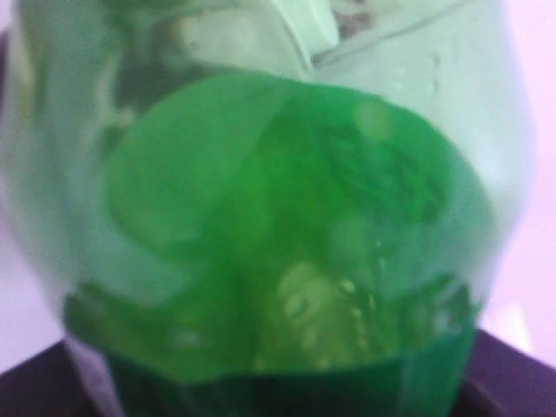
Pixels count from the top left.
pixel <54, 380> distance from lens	0.064 m
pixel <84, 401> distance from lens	0.058 m
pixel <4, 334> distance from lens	0.162 m
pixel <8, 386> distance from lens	0.063 m
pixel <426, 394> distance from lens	0.067 m
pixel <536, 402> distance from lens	0.055 m
